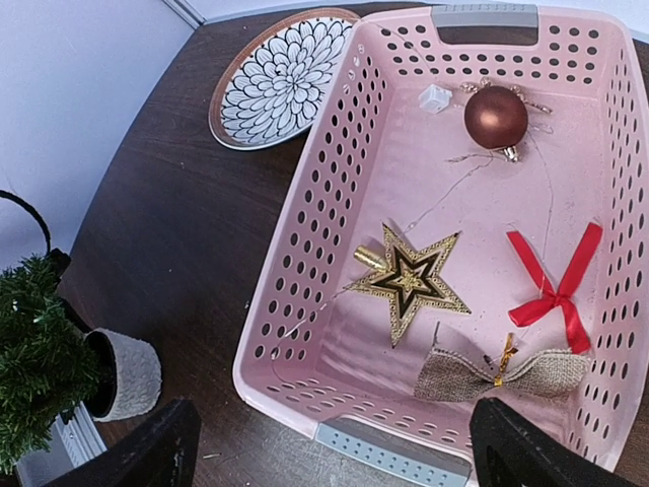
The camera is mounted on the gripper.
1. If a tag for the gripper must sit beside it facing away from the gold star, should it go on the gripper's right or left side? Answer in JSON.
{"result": "left"}
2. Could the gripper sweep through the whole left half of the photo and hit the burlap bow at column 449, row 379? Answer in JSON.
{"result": "no"}
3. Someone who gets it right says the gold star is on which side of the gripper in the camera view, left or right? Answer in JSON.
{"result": "right"}
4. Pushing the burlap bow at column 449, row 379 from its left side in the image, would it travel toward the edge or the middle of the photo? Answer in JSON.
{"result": "the edge"}
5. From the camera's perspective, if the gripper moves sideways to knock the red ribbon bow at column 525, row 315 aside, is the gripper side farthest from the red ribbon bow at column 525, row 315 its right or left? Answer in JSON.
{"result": "left"}
